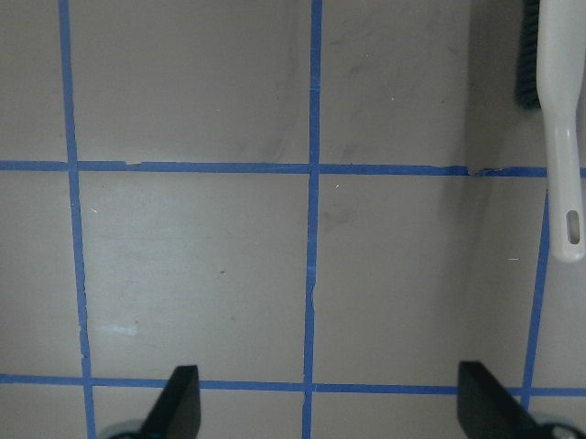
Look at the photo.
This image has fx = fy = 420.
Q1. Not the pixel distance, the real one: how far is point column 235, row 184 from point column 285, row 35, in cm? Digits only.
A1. 15.2

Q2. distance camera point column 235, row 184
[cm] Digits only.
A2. 43.0

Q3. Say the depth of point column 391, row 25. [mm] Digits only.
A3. 401

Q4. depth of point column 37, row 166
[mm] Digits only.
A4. 429

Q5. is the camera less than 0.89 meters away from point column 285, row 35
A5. yes

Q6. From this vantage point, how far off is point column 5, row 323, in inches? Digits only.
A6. 18.1

